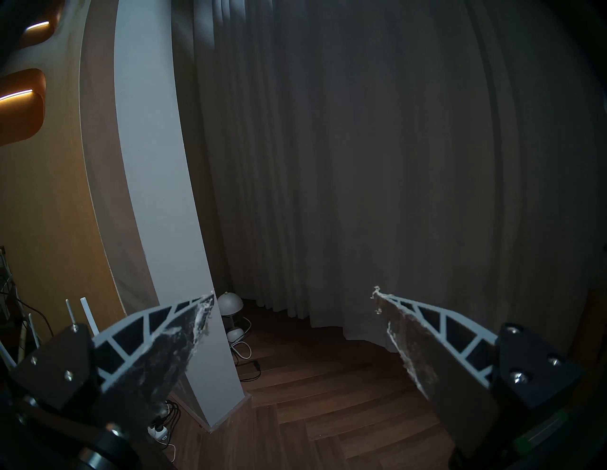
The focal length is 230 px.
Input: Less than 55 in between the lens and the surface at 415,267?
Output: yep
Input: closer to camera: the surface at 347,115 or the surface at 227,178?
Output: the surface at 347,115
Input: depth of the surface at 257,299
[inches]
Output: 69.9 in
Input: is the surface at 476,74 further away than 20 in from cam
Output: yep
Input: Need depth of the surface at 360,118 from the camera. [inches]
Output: 39.8 in
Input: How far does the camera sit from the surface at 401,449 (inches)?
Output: 25.8 in
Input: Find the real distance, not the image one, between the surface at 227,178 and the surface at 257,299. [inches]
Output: 37.2 in
